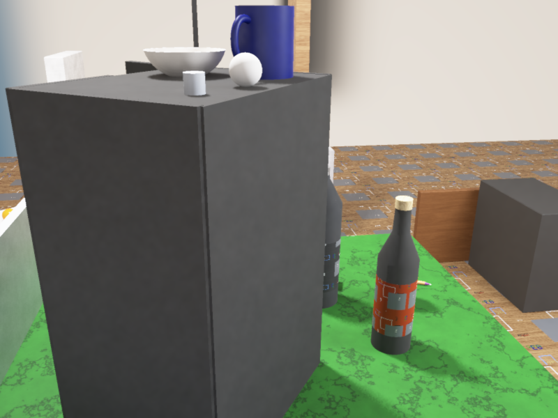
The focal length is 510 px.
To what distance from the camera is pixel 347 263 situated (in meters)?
1.335

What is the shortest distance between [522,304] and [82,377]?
2401 millimetres

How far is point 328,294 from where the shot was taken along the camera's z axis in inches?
44.10

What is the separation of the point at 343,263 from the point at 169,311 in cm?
80.1

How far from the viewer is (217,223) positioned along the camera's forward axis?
545 millimetres

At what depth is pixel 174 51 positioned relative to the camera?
2.571 feet

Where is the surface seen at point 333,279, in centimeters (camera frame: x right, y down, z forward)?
(11.7, 15.2, 111.3)

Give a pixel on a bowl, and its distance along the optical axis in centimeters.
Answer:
(184,60), 69.2 centimeters

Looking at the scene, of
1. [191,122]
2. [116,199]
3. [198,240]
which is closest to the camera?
[191,122]

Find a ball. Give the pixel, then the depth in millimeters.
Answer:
(245, 70), 601 millimeters

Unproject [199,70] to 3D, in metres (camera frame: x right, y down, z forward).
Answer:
(-0.110, -0.193, 0.715)

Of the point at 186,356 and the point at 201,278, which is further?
the point at 186,356

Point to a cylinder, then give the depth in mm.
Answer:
[194, 83], 553 mm

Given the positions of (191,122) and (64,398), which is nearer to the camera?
(191,122)

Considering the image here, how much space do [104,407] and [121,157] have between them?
0.373 m

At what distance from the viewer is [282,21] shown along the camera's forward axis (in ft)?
2.240

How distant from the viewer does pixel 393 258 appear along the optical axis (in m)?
0.915

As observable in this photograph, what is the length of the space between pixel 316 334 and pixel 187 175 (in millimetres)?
492

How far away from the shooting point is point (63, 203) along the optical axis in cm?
61.4

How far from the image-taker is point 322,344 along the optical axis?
100.4cm

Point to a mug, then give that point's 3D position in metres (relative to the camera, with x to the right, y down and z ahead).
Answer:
(266, 37), at (-0.017, -0.227, 0.682)
